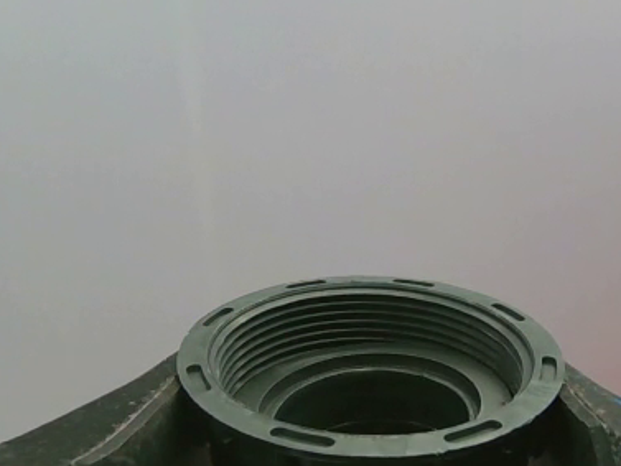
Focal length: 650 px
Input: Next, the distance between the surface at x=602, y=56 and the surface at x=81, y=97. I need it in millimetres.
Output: Just about 477 millimeters.
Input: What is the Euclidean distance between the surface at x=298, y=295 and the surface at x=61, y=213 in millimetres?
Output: Somewhere around 470 millimeters.
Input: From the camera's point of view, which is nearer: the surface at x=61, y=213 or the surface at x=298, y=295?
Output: Looks like the surface at x=298, y=295.
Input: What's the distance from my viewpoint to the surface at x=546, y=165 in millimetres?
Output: Its depth is about 615 millimeters.
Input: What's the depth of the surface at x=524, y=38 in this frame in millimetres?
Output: The depth is 600 millimeters.
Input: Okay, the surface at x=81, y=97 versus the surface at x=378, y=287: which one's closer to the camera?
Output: The surface at x=378, y=287.
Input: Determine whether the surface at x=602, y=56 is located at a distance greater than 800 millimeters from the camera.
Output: No
